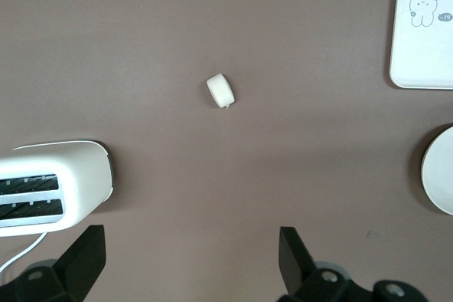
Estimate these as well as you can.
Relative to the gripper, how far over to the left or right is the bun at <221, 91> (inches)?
Maybe 1.2 inches to the right.
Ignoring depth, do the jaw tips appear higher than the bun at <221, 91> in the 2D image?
No.
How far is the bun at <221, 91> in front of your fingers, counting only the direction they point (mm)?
Around 408 millimeters forward.
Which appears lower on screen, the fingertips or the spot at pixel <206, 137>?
In the image, the fingertips appear lower than the spot at pixel <206, 137>.
